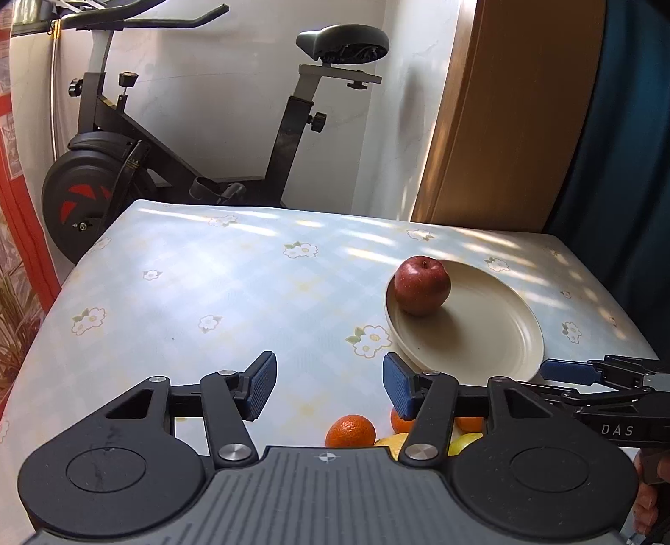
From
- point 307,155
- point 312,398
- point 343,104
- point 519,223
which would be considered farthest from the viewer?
point 307,155

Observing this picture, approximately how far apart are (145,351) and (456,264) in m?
0.380

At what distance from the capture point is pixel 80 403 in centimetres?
19.7

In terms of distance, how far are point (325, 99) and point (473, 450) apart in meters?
1.093

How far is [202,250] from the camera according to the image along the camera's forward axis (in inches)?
15.62

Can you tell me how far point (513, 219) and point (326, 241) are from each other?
43.5cm

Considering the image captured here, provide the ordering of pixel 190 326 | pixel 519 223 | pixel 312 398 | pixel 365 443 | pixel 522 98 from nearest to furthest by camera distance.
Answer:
pixel 365 443 < pixel 312 398 < pixel 190 326 < pixel 522 98 < pixel 519 223

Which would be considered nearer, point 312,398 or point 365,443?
point 365,443

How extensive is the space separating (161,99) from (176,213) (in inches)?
28.14

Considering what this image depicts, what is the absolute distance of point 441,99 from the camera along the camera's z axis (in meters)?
0.513

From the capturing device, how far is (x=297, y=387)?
262 mm

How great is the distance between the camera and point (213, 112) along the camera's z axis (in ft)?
3.028

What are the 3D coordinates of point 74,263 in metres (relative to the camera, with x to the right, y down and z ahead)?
(-0.907, -0.041, 0.829)

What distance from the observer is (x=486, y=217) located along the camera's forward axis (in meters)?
0.593

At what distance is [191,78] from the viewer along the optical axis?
83.3 cm

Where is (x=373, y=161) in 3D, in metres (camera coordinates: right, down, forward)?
(0.121, -0.350, 0.958)

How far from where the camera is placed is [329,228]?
1.570ft

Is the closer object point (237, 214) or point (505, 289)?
point (505, 289)

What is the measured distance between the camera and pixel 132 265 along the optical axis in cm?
35.2

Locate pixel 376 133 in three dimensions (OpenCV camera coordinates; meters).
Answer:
(0.130, -0.433, 0.918)

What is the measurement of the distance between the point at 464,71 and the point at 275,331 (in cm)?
48.3

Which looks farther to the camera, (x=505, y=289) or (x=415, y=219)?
(x=415, y=219)

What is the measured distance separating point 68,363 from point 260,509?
315mm
